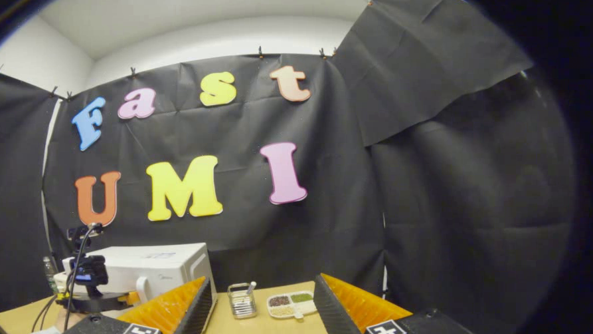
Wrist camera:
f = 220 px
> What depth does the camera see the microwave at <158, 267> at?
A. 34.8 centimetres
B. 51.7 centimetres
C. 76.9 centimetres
A.
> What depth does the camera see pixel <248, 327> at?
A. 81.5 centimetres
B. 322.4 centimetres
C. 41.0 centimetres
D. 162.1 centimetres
C.
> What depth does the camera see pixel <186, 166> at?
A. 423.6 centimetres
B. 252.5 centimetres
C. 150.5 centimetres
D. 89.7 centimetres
D.
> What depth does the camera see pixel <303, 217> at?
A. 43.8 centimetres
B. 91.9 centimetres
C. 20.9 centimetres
B.
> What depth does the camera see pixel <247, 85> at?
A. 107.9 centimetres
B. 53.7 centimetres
A.
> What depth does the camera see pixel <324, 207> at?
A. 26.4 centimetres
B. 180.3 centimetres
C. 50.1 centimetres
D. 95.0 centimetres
D.
